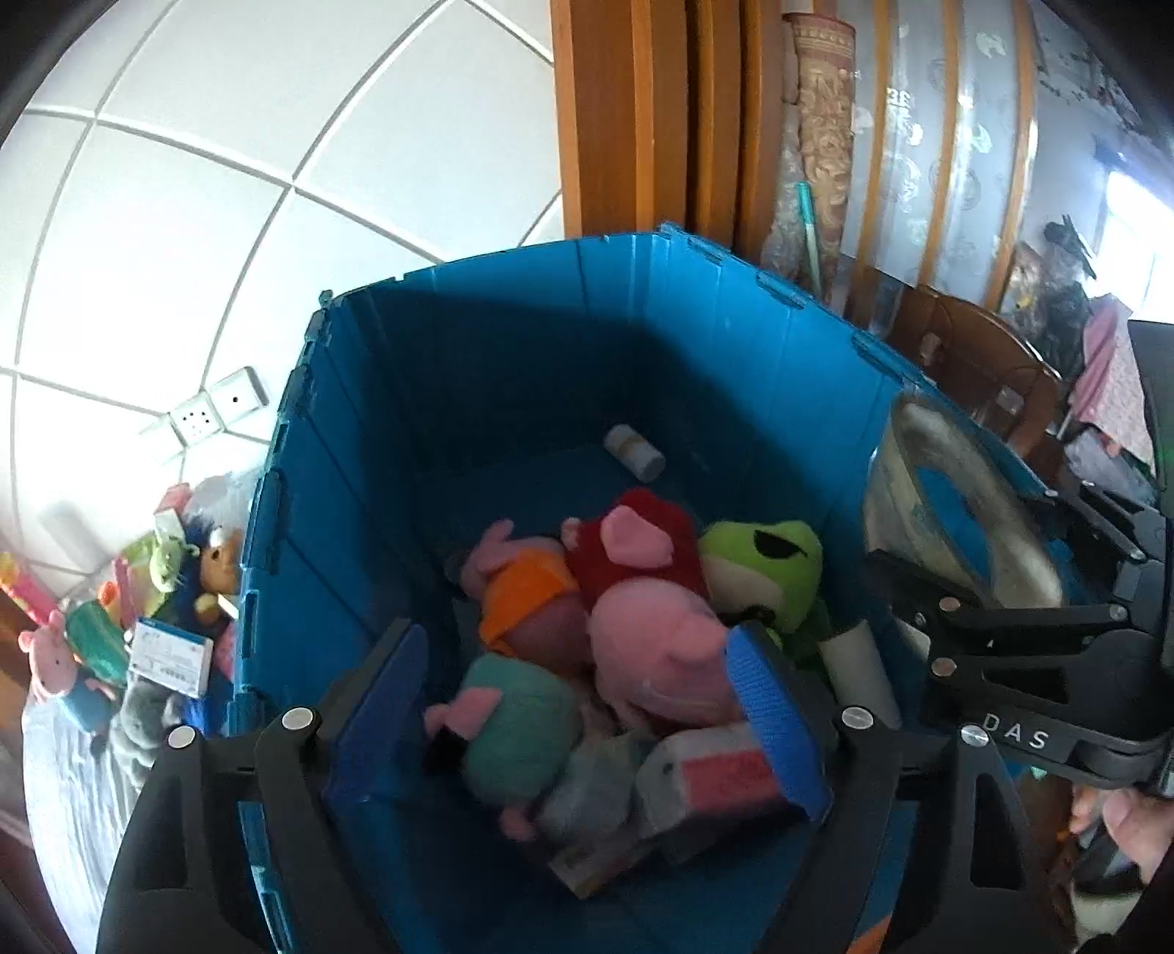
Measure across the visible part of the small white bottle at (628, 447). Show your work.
True span ≈ 9.1 cm
Endpoints: (609, 429), (659, 475)
Span in pixels = √((659 - 609)² + (475 - 429)²) = 68 px
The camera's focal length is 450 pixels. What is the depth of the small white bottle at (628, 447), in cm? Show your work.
Depth = focal length × true span / span in pixels = 450 × 9.1 / 68 = 60.2 cm
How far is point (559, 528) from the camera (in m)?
0.54
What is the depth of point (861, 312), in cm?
115.5
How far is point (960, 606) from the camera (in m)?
0.10
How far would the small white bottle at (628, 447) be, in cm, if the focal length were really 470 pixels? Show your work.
Depth = focal length × true span / span in pixels = 470 × 9.1 / 68 = 62.9 cm
